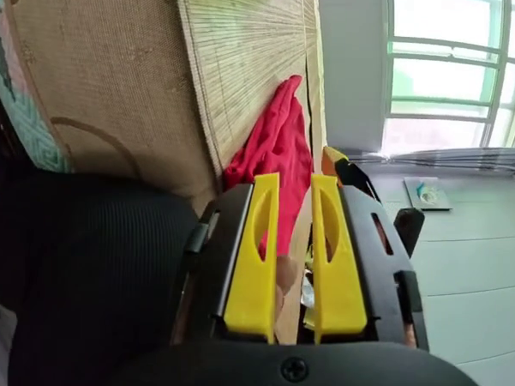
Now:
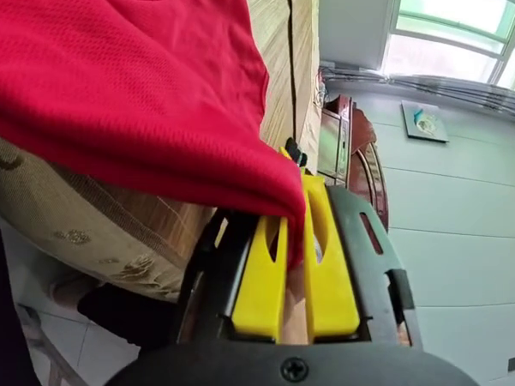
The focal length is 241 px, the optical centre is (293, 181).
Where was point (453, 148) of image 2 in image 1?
[457, 214]
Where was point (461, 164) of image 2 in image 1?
[466, 227]
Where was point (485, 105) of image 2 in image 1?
[481, 167]
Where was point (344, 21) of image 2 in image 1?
[345, 111]
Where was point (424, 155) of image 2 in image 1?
[431, 225]
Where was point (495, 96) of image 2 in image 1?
[489, 157]
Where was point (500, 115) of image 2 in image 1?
[496, 173]
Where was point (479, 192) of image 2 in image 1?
[487, 250]
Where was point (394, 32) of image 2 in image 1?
[390, 116]
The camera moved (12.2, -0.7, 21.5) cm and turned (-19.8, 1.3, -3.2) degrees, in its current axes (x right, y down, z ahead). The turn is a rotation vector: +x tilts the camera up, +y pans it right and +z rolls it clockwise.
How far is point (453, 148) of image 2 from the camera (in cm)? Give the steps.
In image 1: (457, 214)
Lens distortion: too large to triangulate
Estimated depth ≈ 297.8 cm
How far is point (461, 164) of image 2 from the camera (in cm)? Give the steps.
In image 1: (466, 227)
Lens distortion: too large to triangulate
Estimated depth ≈ 282.5 cm
